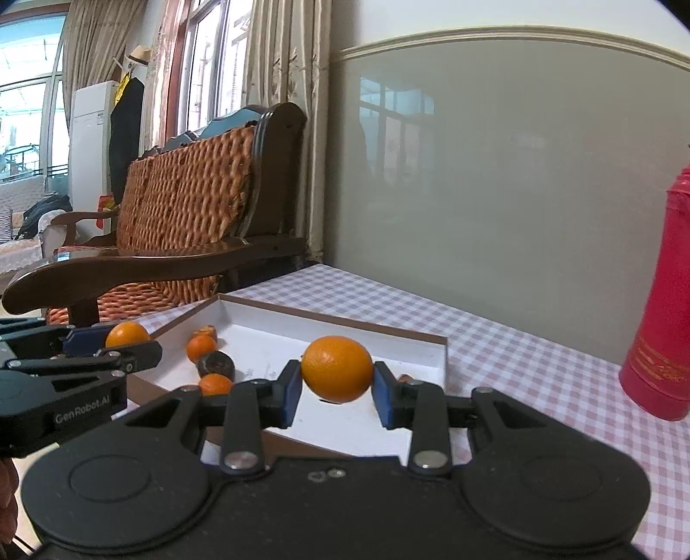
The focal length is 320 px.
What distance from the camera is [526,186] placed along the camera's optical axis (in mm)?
464

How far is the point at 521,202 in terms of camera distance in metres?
0.48

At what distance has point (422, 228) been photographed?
633 millimetres

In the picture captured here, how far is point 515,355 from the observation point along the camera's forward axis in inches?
16.45

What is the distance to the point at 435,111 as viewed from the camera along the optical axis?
1.783ft

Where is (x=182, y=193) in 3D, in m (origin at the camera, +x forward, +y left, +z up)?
(0.944, 0.513, 0.328)

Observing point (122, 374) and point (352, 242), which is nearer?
point (122, 374)

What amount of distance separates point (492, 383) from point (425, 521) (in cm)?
37.4

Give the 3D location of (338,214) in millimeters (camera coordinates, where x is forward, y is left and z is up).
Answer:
(784, -4, 192)

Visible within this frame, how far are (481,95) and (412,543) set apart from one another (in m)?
0.64

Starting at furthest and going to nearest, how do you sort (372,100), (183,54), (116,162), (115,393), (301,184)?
1. (116,162)
2. (183,54)
3. (301,184)
4. (372,100)
5. (115,393)

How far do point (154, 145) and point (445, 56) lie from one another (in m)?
1.76

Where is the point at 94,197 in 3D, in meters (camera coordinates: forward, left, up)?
(2.095, 2.087, 0.818)

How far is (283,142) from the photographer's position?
693 mm

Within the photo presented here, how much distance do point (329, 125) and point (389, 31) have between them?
0.970 feet

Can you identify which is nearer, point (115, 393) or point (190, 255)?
point (115, 393)

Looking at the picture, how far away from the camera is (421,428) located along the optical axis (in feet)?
0.23

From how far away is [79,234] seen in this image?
1.93 meters

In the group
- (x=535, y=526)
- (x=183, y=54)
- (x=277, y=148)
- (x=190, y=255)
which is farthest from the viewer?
(x=183, y=54)

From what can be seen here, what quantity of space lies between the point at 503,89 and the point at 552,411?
1.724 ft

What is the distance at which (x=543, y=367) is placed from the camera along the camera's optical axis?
0.38m

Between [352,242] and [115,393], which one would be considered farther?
[352,242]

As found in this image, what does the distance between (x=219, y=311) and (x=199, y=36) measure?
209.8cm
